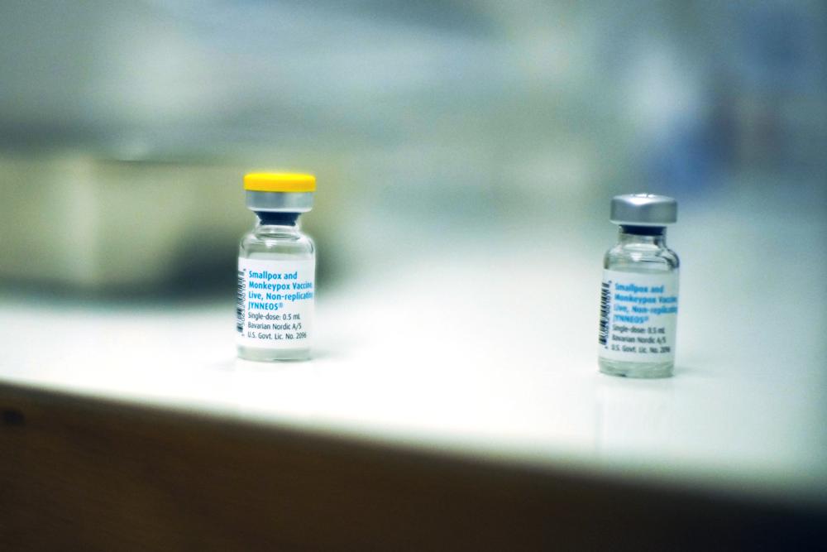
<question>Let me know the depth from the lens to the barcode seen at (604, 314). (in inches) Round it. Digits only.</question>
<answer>11</answer>
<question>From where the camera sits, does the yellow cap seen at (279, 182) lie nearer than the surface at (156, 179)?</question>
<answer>yes</answer>
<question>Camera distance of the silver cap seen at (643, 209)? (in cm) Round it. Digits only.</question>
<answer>28</answer>
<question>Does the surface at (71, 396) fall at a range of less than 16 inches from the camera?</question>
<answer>yes</answer>
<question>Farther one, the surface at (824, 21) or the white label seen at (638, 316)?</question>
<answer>surface at (824, 21)</answer>
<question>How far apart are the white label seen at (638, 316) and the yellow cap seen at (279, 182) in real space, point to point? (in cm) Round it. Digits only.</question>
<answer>8</answer>
